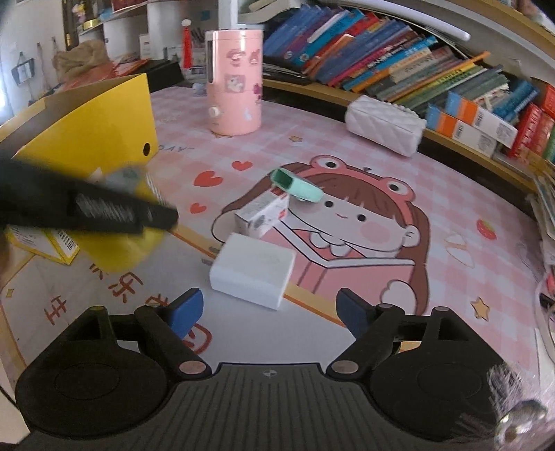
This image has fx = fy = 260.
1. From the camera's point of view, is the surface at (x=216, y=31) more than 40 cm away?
No
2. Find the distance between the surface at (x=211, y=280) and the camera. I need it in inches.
It's 6.8 in away.
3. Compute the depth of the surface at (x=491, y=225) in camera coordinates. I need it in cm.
The surface at (x=491, y=225) sits about 25.5 cm away.
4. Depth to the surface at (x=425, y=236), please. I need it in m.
The depth is 0.235 m.
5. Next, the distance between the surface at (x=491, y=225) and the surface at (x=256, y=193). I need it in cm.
Close to 31.8 cm.
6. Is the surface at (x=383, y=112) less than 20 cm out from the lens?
No
